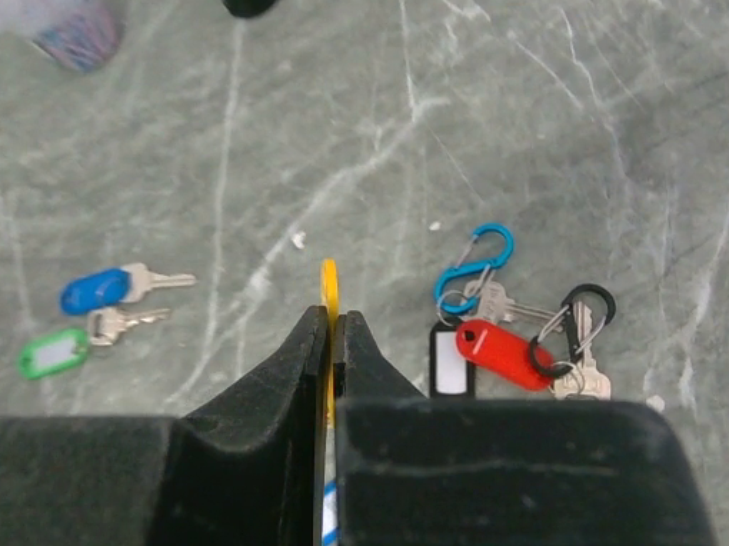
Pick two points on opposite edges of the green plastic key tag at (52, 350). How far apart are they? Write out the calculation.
Real span ≈ 2.3 cm
Edge pixels: (48, 336), (59, 372)
Apparent span = √((59 - 48)² + (372 - 336)²) = 38 px
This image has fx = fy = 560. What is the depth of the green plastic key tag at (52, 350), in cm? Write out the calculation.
Depth = focal length × real span / apparent span = 560 × 2.3 / 38 = 33.9 cm
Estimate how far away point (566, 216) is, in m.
0.286
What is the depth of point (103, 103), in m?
0.390
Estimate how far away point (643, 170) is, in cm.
28.4
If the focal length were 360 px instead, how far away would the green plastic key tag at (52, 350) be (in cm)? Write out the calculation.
Depth = focal length × real span / apparent span = 360 × 2.3 / 38 = 21.8 cm
